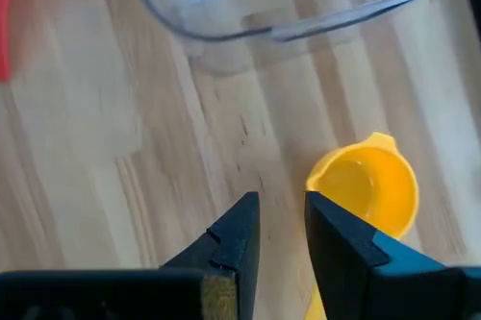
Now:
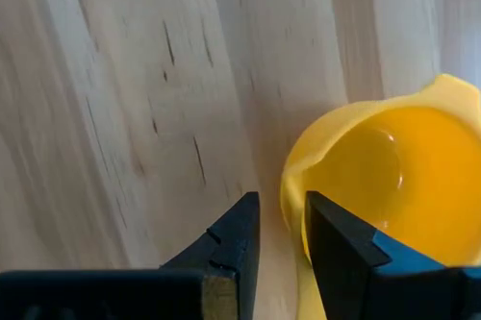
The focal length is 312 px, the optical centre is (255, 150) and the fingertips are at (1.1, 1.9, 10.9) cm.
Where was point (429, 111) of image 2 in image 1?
[373, 151]
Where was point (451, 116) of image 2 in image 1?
[385, 152]
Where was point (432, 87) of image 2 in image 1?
[371, 138]
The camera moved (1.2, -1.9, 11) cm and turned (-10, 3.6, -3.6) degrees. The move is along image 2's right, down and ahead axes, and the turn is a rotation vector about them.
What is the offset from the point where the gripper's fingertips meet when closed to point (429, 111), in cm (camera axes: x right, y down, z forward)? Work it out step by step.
Same point in image 1: (373, 151)
Lens distortion: small
With the camera's turn undone = (373, 151) rotated by (10, -3.6, 3.6) degrees = (354, 103)
Disparity in x = 354 − 429 = -75 px
Pixels from centre = 354 − 255 = 99 px
Depth = (focal length × move right − pixels from centre × move ahead) / disparity = (312 × 1.2 − 99 × 11) / (-75) = (374.4 − 1089) / (-75) = -714.6 / (-75) = 9.5 cm
Right of the camera = (x − centre x) × depth / focal length = (429 − 255) × 9.5 / 312 = 5.3 cm
Down from the camera = (y − centre y) × depth / focal length = (111 − 150) × 9.5 / 312 = -1.2 cm
Offset = (right, down, depth) − fingertips = (5.3, -1.2, 9.5) − (1.1, 1.9, 10.9) = (4.2, -3.1, -1.4) cm
Between the fingers? no
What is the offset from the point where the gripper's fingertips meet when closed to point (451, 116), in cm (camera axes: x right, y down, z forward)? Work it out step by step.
Same point in image 1: (385, 152)
Lens distortion: small
With the camera's turn undone = (385, 152) rotated by (10, -3.6, 3.6) degrees = (365, 105)
Disparity in x = 365 − 451 = -86 px
Pixels from centre = 365 − 255 = 110 px
Depth = (focal length × move right − pixels from centre × move ahead) / disparity = (312 × 1.2 − 110 × 11) / (-86) = (374.4 − 1210) / (-86) = -835.6 / (-86) = 9.7 cm
Right of the camera = (x − centre x) × depth / focal length = (451 − 255) × 9.7 / 312 = 6.1 cm
Down from the camera = (y − centre y) × depth / focal length = (116 − 150) × 9.7 / 312 = -1.1 cm
Offset = (right, down, depth) − fingertips = (6.1, -1.1, 9.7) − (1.1, 1.9, 10.9) = (5.0, -3.0, -1.2) cm
Between the fingers? no
